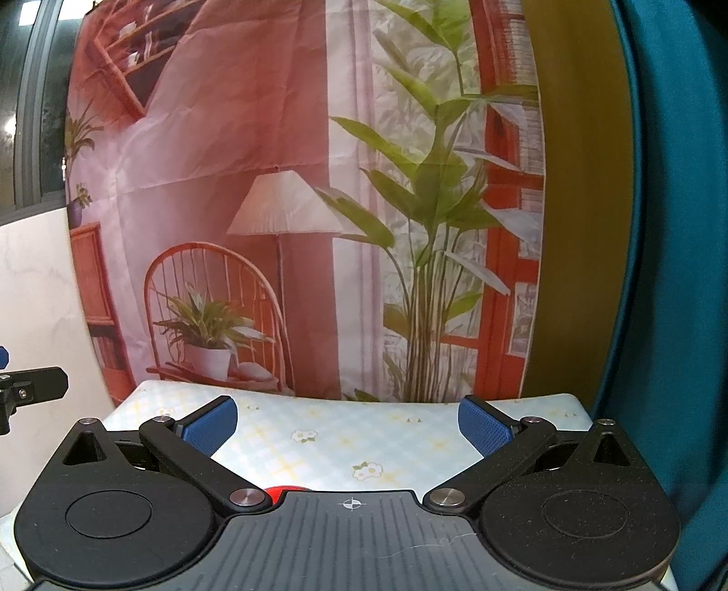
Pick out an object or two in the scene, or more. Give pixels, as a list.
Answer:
- teal curtain [673, 273]

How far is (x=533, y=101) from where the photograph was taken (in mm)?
449

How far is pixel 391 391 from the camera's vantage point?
71.2 cm

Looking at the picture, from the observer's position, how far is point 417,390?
69.6 cm

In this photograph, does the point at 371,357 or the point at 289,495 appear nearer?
the point at 289,495

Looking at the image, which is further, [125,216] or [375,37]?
[125,216]

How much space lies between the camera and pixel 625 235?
53.1 cm

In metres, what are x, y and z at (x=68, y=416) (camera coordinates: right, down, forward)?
(-1.058, 0.371, 0.924)

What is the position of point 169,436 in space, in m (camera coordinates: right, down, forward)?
(-0.044, 0.029, 0.073)

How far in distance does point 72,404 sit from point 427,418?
124.1 centimetres

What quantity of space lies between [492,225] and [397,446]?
41.2cm

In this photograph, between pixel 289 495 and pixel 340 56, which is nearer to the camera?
pixel 289 495

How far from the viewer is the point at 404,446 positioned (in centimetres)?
52.3

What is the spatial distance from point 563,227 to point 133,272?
3.239 ft

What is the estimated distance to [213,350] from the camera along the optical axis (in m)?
0.773

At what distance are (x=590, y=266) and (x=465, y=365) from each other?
1.125ft

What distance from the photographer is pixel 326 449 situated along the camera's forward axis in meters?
0.526

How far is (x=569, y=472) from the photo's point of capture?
0.056m
